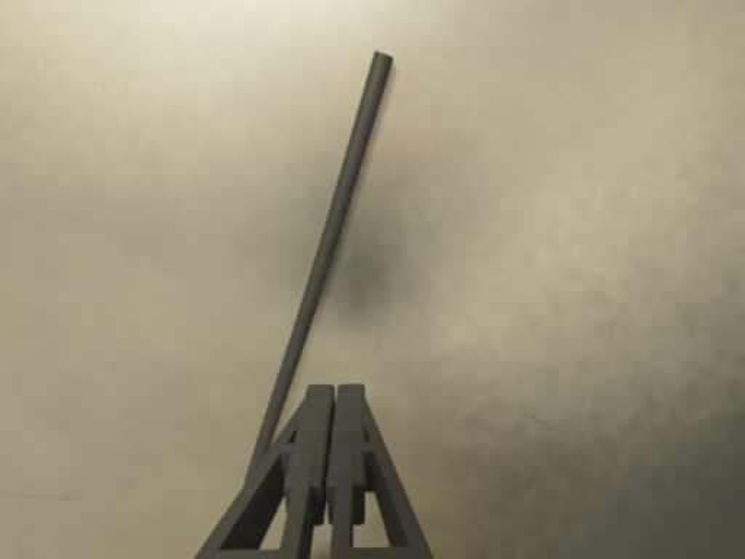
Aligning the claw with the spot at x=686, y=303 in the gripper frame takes 12.1 centimeters to the right and 1.9 centimeters up.
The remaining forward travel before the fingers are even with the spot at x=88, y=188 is 3.2 centimeters.
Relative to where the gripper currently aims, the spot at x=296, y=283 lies 1.5 centimeters to the left and 2.6 centimeters up.
